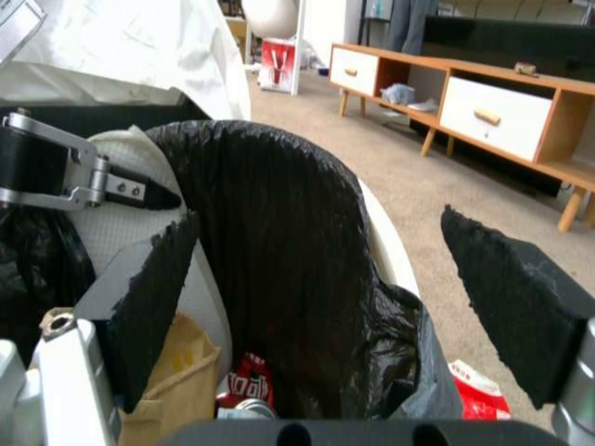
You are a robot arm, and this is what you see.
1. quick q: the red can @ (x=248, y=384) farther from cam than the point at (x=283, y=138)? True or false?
true
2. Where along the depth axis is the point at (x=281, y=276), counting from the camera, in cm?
28.0 centimetres
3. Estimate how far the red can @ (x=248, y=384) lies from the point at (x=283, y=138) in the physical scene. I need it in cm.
20.8 centimetres
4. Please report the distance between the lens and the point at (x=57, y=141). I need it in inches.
7.3 inches
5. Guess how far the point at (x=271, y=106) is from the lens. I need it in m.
2.159 metres
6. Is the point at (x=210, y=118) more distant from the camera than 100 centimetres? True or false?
false
